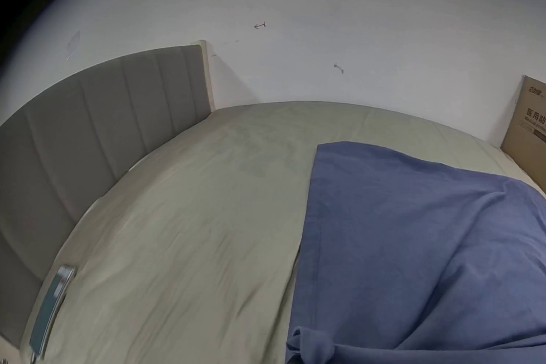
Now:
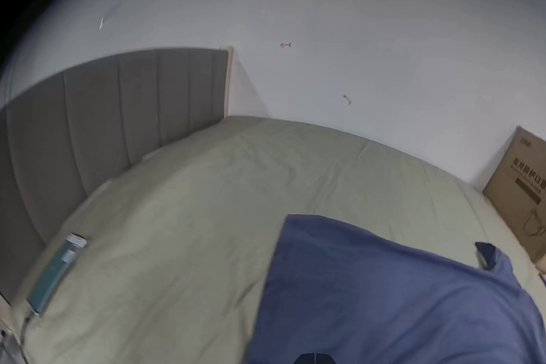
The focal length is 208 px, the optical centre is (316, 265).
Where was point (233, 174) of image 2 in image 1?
[222, 163]
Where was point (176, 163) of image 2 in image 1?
[161, 166]
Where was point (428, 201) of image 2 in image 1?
[452, 160]
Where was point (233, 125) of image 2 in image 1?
[220, 116]
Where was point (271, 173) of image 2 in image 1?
[267, 153]
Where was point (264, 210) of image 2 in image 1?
[261, 194]
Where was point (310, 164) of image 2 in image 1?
[311, 137]
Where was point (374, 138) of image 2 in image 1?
[376, 104]
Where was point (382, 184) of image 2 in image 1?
[398, 146]
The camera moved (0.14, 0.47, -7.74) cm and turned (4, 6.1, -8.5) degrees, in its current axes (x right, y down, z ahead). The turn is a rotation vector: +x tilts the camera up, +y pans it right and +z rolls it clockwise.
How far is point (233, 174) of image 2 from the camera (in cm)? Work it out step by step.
In image 1: (222, 163)
Lens distortion: too large to triangulate
Depth by eye ≈ 39.9 cm
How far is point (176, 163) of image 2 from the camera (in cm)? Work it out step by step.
In image 1: (161, 166)
Lens distortion: too large to triangulate
Depth by eye ≈ 40.7 cm
